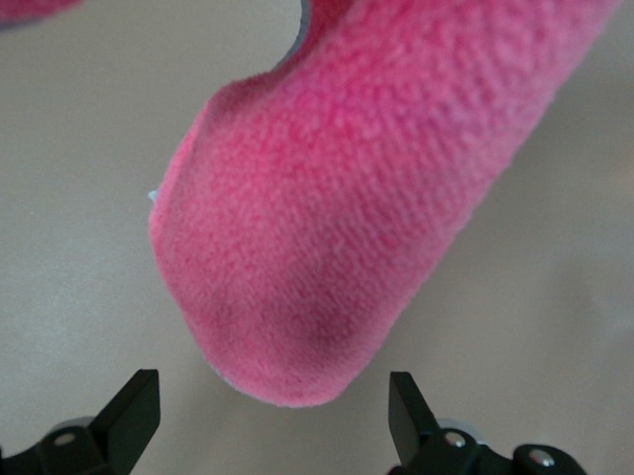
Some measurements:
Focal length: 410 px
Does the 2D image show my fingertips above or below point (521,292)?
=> below
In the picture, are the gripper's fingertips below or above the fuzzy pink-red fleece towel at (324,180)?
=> below
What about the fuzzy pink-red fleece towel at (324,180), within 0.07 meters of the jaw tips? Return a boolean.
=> false
